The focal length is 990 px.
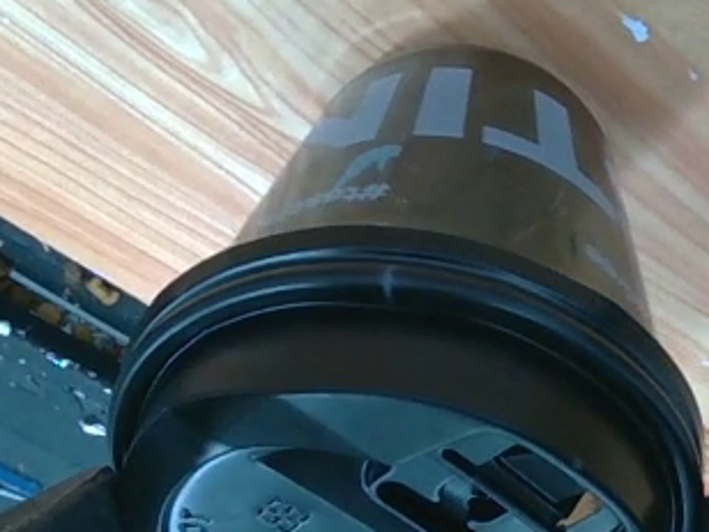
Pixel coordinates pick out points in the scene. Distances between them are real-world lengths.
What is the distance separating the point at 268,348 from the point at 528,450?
3.4 cm

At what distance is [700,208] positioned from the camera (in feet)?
0.717

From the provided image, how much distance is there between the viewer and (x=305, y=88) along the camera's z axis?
22.2 cm

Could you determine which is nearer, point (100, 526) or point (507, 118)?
point (100, 526)

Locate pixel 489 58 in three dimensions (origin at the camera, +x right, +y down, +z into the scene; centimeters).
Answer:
(2.7, -4.1, 20.0)

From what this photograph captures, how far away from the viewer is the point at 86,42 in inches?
8.92

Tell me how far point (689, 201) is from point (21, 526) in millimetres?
159

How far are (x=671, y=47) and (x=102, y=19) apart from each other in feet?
0.392

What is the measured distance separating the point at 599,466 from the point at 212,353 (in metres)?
0.051

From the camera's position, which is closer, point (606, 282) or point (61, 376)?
point (606, 282)

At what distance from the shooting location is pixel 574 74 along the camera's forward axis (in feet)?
0.680

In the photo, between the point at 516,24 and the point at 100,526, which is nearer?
the point at 100,526

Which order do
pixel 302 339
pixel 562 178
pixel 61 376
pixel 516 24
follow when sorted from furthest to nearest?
pixel 61 376 > pixel 516 24 > pixel 562 178 > pixel 302 339

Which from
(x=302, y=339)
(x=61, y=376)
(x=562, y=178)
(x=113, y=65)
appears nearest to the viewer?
(x=302, y=339)

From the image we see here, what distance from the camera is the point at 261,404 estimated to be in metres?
0.121

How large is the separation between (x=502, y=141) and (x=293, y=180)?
3.4 cm

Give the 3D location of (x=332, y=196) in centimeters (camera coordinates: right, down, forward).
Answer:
(-0.3, -0.9, 14.1)

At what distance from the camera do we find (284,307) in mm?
127

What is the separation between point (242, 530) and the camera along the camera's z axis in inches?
5.25

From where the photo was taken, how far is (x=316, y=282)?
0.124 m

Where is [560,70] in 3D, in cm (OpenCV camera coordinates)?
(4.3, -4.0, 20.7)

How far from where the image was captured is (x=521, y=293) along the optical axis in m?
0.120

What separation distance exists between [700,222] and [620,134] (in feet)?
0.095
